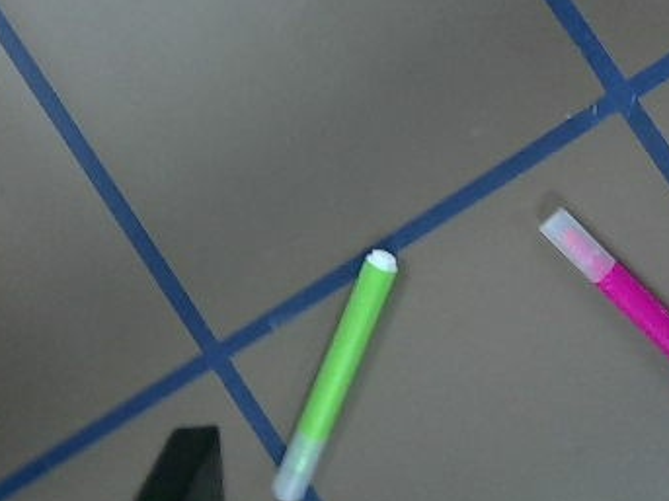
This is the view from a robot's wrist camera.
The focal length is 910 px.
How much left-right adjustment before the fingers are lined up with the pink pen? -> It comes to 74 mm to the right.
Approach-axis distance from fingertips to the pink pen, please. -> The pink pen: 255 mm.
